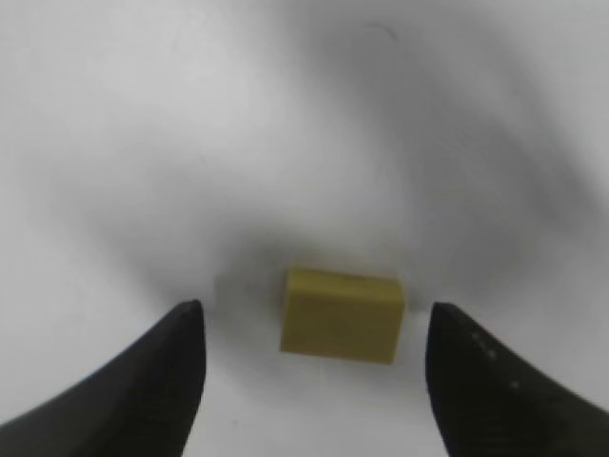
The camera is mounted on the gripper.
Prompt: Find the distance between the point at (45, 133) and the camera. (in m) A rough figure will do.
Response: approx. 0.12 m

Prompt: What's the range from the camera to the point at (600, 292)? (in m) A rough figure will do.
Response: approx. 0.14 m

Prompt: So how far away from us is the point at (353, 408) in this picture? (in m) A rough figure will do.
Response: approx. 0.15 m

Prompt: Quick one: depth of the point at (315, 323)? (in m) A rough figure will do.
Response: approx. 0.13 m

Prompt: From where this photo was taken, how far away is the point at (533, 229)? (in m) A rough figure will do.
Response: approx. 0.13 m

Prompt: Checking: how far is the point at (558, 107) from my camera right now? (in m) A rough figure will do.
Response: approx. 0.12 m

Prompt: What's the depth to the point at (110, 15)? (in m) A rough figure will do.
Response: approx. 0.11 m

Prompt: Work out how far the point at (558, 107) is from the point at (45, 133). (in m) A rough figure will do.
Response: approx. 0.13 m

